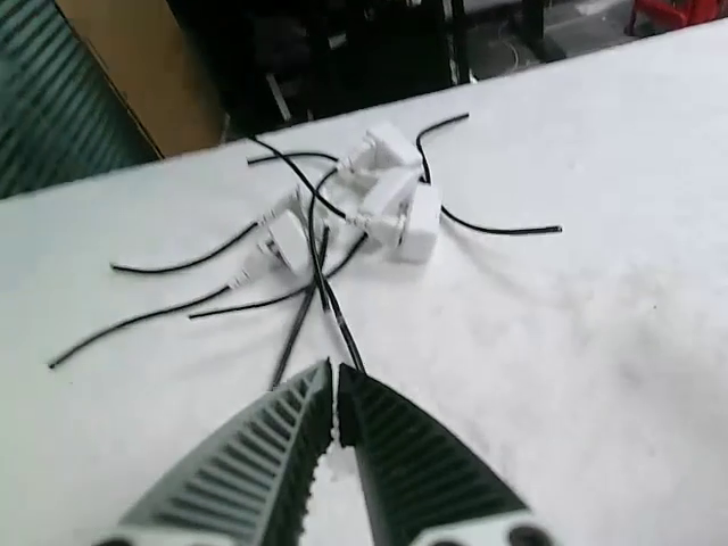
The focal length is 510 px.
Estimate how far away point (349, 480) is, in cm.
23.9
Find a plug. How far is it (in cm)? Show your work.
Location: (418, 241)
Edges: (406, 220), (439, 228)
Size in the image = √((439 − 406)² + (228 − 220)²) = 34 px
Actual size ≈ 2.1 cm
Depth = focal length × actual size / size in the image = 510 × 2.1 / 34 = 31.5 cm
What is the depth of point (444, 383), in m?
0.26
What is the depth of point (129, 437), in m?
0.28
